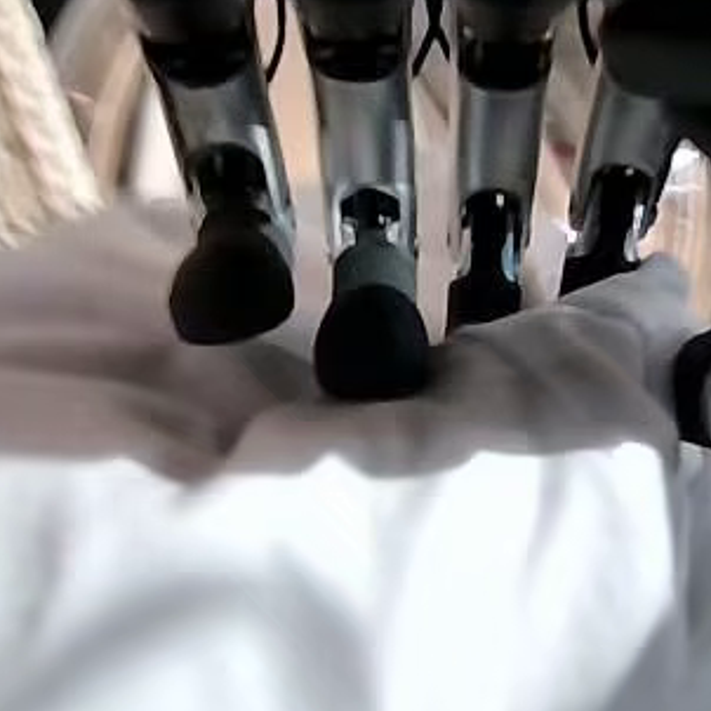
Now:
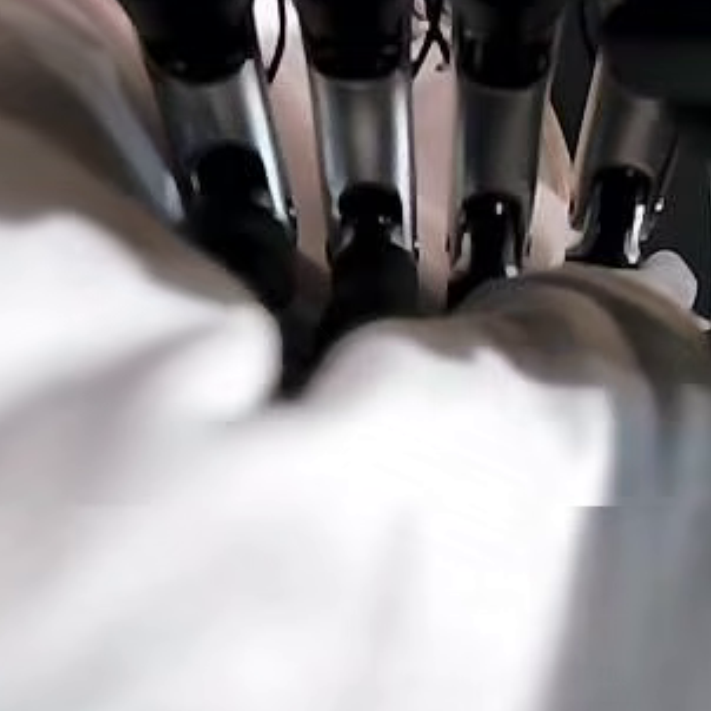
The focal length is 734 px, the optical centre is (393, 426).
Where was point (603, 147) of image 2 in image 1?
on the gripper
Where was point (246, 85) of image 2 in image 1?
on the gripper
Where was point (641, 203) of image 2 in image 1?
on the gripper
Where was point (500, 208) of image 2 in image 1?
on the gripper
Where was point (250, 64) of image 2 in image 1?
on the gripper
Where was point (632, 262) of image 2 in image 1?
on the gripper
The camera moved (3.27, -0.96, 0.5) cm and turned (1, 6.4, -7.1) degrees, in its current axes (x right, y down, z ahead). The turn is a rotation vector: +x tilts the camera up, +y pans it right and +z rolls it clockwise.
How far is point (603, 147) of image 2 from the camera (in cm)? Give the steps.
Same point in image 1: it moves with the camera, so can't triangulate
Depth ≈ 13.2 cm
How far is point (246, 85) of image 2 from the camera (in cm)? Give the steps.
Same point in image 1: it moves with the camera, so can't triangulate
Depth ≈ 10.3 cm
